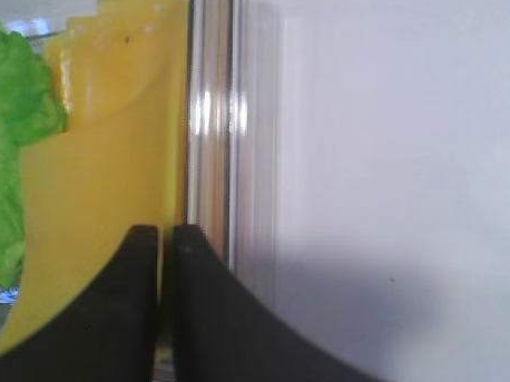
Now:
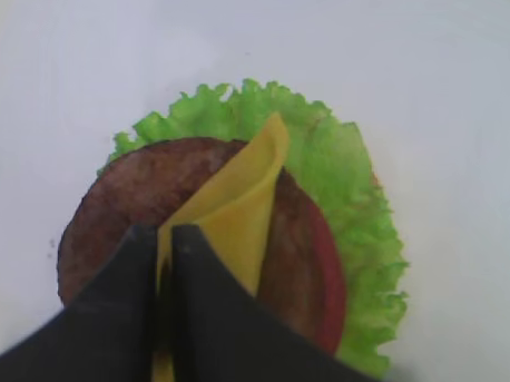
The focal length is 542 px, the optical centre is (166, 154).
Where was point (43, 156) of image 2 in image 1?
out of view
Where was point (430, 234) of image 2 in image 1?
out of view
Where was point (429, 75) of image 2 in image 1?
out of view
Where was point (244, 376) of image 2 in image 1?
on the gripper
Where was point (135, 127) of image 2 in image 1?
out of view
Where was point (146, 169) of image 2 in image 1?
out of view
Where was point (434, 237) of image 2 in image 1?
out of view
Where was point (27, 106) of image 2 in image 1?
out of view
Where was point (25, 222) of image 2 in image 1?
out of view
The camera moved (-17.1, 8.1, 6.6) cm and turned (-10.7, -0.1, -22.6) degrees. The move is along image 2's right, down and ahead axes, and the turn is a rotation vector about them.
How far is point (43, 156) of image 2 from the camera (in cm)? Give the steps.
In image 1: out of view, so can't triangulate
Estimated depth ≈ 25.9 cm
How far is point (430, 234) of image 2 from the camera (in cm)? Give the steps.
In image 1: out of view, so can't triangulate
Estimated depth ≈ 17.8 cm
